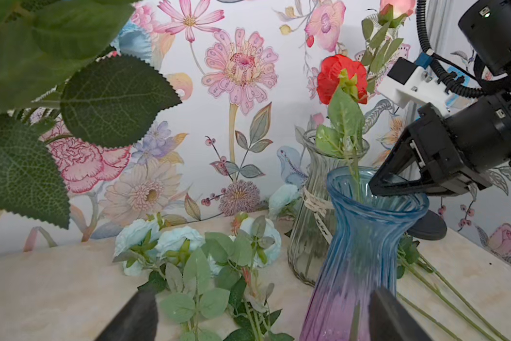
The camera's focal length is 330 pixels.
The vase @ 373,220: still ahead of the fingertips after they advance 8.6 centimetres in the direction they face? Yes or no?
Yes
Lateral offset, tool tip to the vase @ 373,220?
Right by 10.5 centimetres
